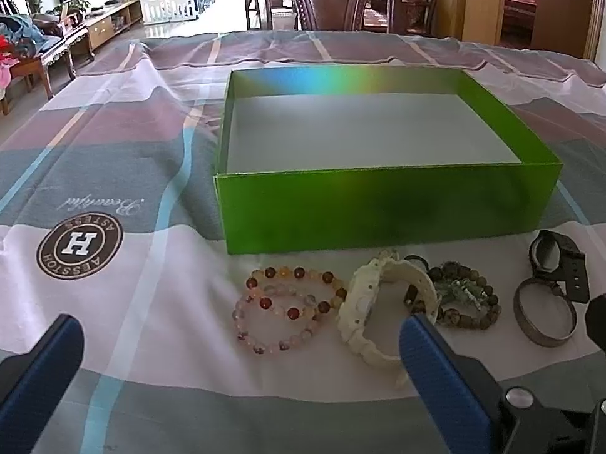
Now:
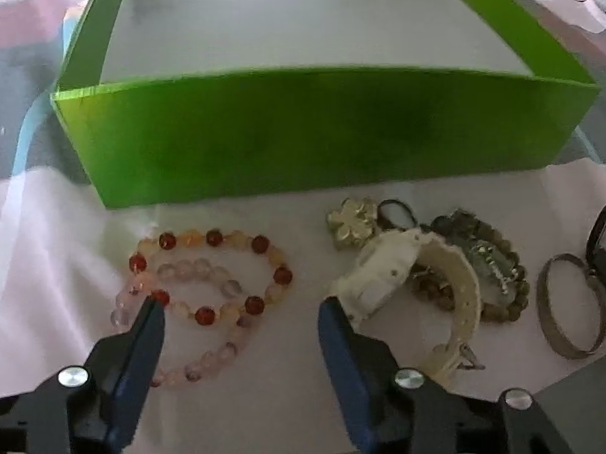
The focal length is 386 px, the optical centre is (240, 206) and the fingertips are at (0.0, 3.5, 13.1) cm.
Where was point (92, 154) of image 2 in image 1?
[230, 218]
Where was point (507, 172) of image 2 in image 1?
[498, 234]
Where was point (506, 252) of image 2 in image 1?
[482, 285]
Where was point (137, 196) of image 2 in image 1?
[251, 246]
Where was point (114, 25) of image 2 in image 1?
[230, 136]
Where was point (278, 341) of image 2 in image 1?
[337, 329]
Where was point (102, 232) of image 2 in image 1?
[227, 267]
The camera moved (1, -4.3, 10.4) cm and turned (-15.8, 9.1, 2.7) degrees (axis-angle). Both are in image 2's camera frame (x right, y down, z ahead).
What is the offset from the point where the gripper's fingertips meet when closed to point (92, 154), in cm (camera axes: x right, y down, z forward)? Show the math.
In image 1: (230, 218)
Lens distortion: too large to triangulate
Depth ≈ 14.7 cm
Right of the camera ≈ -5.9 cm
Down from the camera ≈ -2.1 cm
From the fingertips = (right, down, depth) - fingertips = (-5.9, -2.1, 14.7) - (0.0, 3.5, 13.1) = (-5.9, -5.6, 1.6) cm
Would closing now pinch that exact spot? no
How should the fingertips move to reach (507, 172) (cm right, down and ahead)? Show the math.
In image 1: (498, 234)
Lens distortion: too large to triangulate
Depth ≈ 19.6 cm
Right of the camera ≈ 16.5 cm
Down from the camera ≈ -2.1 cm
From the fingertips = (right, down, depth) - fingertips = (16.5, -2.1, 19.6) - (0.0, 3.5, 13.1) = (16.5, -5.6, 6.5) cm
Would closing now pinch that exact spot? no
